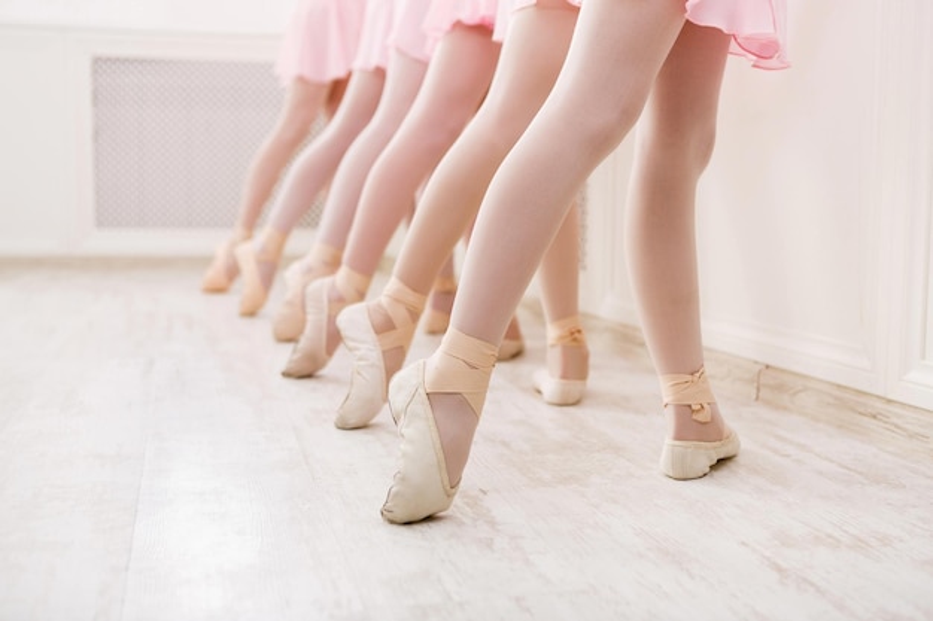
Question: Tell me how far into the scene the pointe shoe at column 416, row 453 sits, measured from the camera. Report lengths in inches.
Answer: 65.5 in

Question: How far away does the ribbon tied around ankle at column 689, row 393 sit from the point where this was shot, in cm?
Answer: 190.5 cm

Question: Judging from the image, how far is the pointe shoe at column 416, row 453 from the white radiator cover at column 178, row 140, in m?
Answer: 3.057 m

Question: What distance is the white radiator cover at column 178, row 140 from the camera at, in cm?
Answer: 454.6 cm

